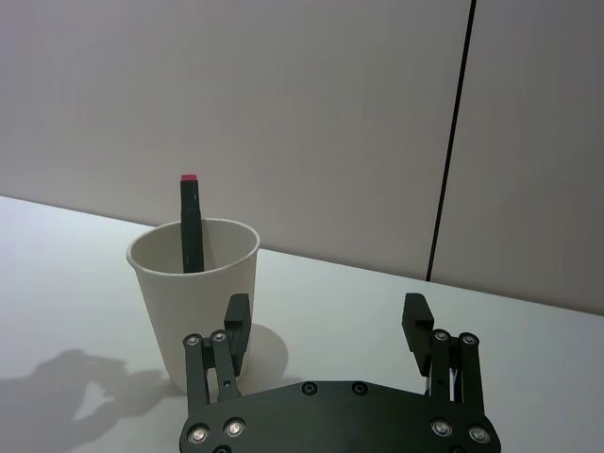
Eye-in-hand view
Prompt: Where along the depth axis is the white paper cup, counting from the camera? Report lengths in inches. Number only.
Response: 8.8

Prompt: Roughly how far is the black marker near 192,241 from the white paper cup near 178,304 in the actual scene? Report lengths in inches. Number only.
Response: 2.5

